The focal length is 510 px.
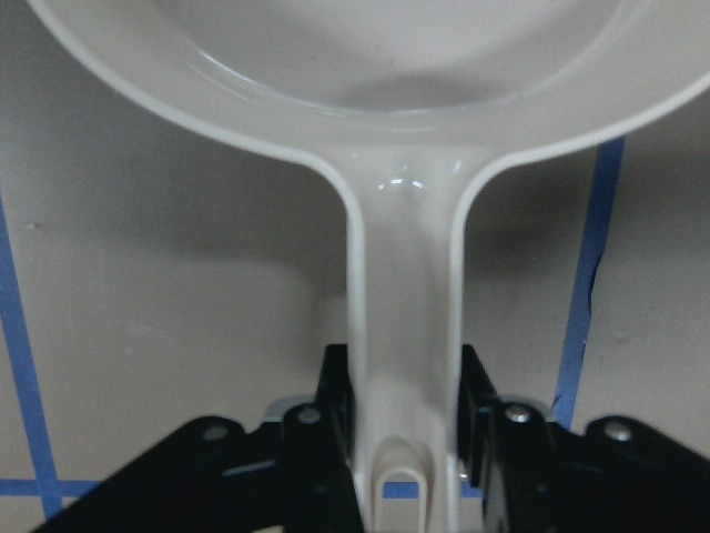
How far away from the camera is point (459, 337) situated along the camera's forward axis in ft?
0.485

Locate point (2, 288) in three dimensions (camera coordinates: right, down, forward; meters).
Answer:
(-0.144, 0.009, 0.206)

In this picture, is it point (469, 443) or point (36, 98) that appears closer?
point (469, 443)

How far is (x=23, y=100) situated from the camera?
0.622 ft

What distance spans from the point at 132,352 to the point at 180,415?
0.113 feet

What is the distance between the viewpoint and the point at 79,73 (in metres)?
0.188

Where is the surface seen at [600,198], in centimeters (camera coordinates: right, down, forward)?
(9.7, -2.7, 20.6)

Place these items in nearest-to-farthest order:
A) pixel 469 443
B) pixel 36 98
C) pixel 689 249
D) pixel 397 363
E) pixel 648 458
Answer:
pixel 648 458 < pixel 469 443 < pixel 397 363 < pixel 36 98 < pixel 689 249

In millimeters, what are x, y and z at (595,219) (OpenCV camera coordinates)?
(95, -19, 208)

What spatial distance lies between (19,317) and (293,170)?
12.8 centimetres

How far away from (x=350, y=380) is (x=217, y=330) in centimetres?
9.2

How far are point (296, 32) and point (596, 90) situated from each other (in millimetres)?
99

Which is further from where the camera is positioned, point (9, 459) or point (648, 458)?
point (9, 459)

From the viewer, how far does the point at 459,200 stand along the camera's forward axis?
149mm

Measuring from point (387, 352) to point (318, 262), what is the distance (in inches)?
2.55

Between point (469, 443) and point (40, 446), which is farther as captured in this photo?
point (40, 446)

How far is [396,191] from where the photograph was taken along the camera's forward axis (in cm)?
15.3

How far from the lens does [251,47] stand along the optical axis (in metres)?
0.173

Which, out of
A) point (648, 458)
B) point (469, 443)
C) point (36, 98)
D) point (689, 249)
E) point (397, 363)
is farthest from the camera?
point (689, 249)

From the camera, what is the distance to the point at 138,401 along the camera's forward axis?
0.220 metres

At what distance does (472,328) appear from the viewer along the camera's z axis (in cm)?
21.7

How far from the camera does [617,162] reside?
7.97 inches

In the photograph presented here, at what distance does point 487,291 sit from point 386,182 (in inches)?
3.28
